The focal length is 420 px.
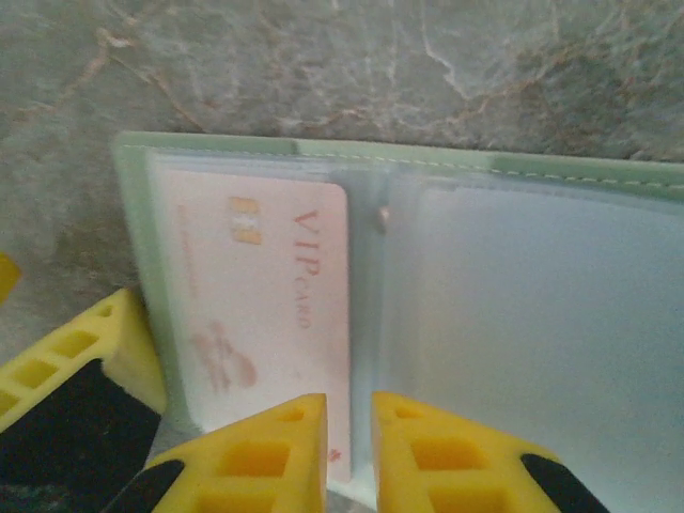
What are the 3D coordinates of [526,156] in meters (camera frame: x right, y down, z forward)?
(0.034, -0.018, 0.078)

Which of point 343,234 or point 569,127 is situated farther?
point 343,234

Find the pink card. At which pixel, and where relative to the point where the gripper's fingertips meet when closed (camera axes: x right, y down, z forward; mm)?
(266, 310), offset (-23, -19, 27)

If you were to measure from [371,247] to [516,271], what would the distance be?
0.032 meters

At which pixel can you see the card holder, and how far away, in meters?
(556, 175), 0.076 meters

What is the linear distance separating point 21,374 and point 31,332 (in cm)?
11.4

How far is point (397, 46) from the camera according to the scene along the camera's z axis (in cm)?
8.2

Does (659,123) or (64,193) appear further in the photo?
(64,193)

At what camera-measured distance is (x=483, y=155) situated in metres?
0.081

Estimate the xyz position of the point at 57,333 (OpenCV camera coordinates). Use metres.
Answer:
(-0.084, 0.023, 0.120)

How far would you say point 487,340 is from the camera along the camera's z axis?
0.092m

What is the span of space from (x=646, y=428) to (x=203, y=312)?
0.118 metres

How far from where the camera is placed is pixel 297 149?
0.100m

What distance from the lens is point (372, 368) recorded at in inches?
4.32

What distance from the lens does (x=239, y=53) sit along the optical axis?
3.91 inches

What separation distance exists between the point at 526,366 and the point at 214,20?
0.107m

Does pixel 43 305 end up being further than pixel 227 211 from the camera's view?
Yes

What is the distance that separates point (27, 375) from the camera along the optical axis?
110mm

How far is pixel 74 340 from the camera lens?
0.121 meters
